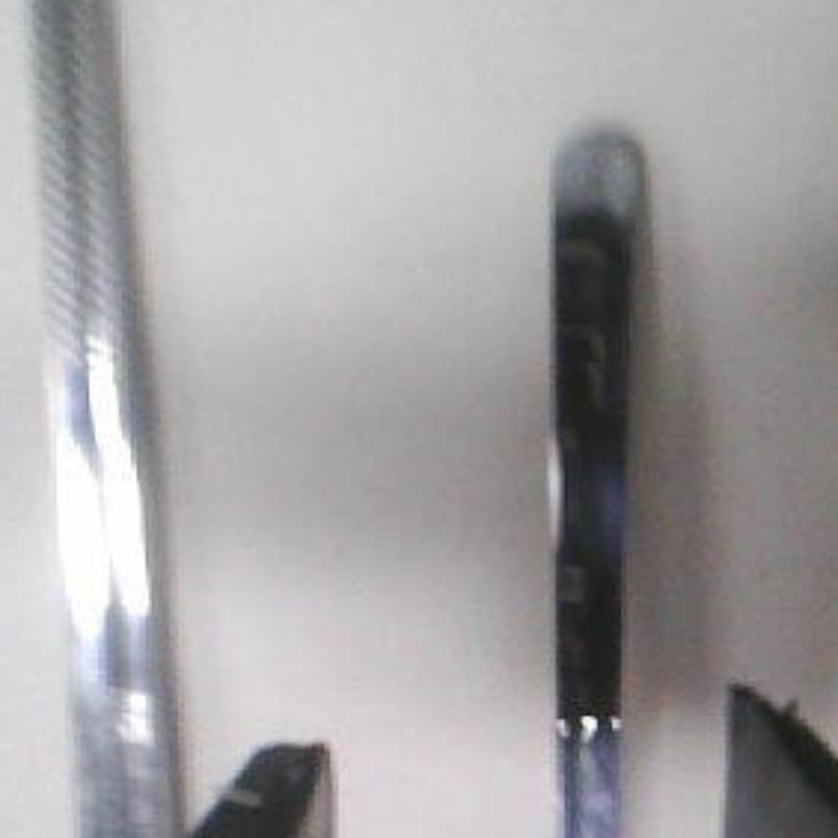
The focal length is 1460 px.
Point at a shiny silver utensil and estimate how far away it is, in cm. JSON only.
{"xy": [96, 375], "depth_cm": 15.9}
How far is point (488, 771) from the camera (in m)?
0.167
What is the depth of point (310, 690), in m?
0.167
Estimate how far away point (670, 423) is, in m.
0.154
